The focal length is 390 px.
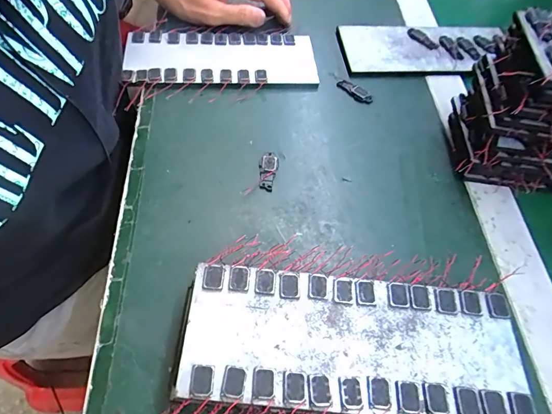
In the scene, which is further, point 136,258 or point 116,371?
point 136,258

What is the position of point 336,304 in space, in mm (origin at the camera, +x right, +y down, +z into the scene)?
(38, 61, 243)

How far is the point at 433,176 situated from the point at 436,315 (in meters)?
0.153

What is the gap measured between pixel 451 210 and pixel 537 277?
0.081m

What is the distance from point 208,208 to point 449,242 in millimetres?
200

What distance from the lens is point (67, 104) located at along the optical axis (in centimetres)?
24.3

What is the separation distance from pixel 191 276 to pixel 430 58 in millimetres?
350

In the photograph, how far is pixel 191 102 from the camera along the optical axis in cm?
38.8

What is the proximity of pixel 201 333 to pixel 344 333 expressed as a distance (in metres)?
0.086

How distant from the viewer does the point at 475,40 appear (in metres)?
0.454

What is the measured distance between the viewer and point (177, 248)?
0.298 meters

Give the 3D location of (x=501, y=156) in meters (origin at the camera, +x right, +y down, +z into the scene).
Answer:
(0.183, -0.040, 0.325)

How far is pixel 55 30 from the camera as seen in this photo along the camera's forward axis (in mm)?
228

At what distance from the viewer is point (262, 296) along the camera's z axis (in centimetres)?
24.1

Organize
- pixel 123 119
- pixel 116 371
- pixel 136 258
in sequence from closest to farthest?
1. pixel 116 371
2. pixel 136 258
3. pixel 123 119

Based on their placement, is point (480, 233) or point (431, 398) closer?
point (431, 398)

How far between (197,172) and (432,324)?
21.7 centimetres

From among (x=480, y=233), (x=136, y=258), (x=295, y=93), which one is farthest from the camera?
(x=295, y=93)

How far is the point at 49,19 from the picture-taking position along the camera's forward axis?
0.732 feet

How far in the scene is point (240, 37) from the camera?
0.433 m

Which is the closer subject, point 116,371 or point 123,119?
point 116,371

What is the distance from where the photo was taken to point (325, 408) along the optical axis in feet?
0.687

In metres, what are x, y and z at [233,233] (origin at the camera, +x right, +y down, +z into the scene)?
(-0.034, 0.021, 0.309)
